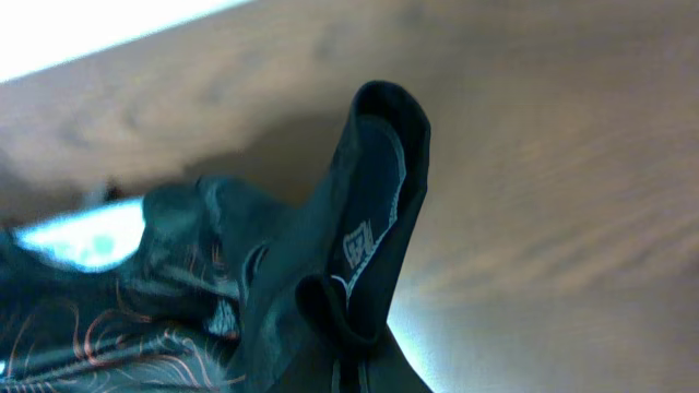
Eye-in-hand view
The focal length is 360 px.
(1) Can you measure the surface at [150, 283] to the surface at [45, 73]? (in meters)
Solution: 0.315
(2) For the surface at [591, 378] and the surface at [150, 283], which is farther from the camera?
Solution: surface at [150, 283]
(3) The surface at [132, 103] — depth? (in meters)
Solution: 0.415
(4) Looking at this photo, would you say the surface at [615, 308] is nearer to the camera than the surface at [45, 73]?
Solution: yes
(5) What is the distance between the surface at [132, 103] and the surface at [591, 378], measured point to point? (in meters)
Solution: 0.538
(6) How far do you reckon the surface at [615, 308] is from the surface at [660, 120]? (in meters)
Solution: 0.159
